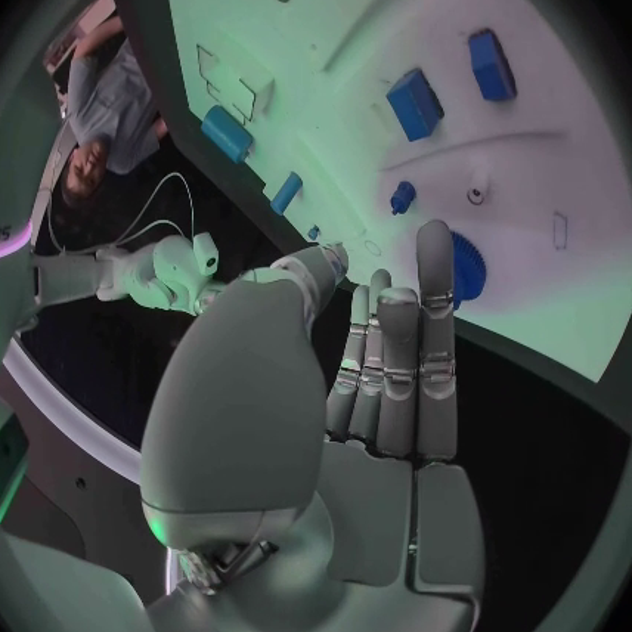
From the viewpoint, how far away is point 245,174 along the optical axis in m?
0.348

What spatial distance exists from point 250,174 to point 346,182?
255 mm

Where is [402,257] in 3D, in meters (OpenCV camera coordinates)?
(0.093, -0.051, 0.203)

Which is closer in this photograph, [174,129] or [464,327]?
[464,327]

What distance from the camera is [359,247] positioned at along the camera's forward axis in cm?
25.1

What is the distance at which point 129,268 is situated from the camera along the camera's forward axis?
308 mm

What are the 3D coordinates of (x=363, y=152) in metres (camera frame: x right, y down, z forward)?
(0.036, -0.095, 0.127)

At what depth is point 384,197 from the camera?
0.154 m

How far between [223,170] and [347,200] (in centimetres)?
37.7

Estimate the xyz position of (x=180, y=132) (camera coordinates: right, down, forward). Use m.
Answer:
(-0.310, -0.351, 0.331)

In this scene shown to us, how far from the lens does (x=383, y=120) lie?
0.092 meters

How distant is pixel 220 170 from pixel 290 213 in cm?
27.1

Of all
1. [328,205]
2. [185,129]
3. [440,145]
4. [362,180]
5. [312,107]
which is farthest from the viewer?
[185,129]

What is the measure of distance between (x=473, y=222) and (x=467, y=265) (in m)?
0.027

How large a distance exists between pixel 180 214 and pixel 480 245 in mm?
1074

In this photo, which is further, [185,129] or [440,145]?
[185,129]

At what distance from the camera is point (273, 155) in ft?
0.692

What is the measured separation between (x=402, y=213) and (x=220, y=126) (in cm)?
21.1

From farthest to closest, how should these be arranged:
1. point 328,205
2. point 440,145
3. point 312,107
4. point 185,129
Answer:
point 185,129 > point 328,205 > point 312,107 > point 440,145

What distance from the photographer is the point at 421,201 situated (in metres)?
0.129

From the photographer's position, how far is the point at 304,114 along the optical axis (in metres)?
0.131

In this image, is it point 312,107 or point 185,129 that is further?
point 185,129

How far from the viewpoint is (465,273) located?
0.422 ft
